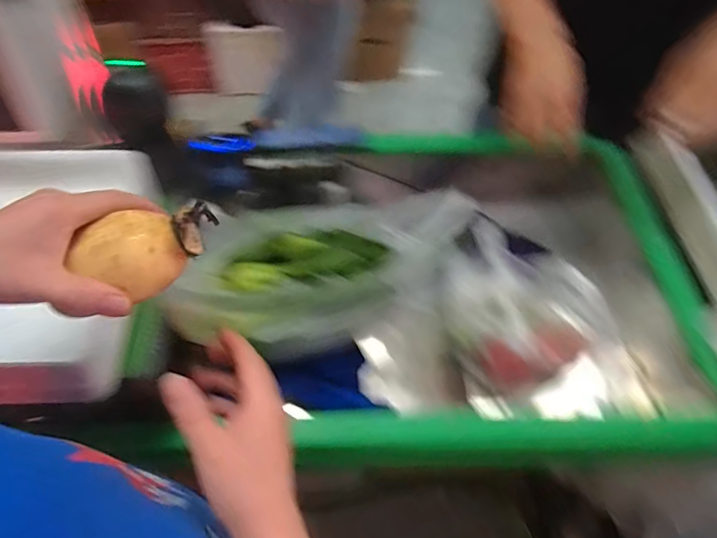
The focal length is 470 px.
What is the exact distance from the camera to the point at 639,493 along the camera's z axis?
0.825 metres

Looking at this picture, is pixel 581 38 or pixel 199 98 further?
pixel 199 98

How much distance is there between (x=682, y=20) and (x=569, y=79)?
336 mm

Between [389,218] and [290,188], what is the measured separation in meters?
0.246

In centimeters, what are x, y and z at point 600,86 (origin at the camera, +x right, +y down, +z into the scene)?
(44.6, -34.0, 92.8)

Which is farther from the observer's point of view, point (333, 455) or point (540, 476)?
point (540, 476)

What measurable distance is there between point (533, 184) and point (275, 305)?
0.744 metres

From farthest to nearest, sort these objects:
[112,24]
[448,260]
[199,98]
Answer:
1. [199,98]
2. [112,24]
3. [448,260]

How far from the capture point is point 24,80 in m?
0.506

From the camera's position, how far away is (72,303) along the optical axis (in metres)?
0.271

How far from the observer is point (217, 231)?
457mm

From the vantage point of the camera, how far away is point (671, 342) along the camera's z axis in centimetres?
79.4

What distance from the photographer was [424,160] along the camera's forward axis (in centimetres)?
87.0

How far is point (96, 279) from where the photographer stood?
0.280 meters

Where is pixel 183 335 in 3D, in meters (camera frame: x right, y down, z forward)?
(-0.200, 0.075, 0.522)

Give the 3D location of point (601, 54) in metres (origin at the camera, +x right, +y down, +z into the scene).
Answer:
(0.425, -0.379, 0.882)

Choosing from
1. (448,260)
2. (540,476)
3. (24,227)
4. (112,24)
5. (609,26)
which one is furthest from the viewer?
(112,24)

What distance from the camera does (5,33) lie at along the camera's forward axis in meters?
0.447

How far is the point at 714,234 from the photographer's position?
0.727 m

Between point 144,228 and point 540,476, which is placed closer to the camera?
point 144,228

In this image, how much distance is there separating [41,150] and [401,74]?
1948mm

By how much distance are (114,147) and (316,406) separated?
399 millimetres

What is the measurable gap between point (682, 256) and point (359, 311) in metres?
0.498
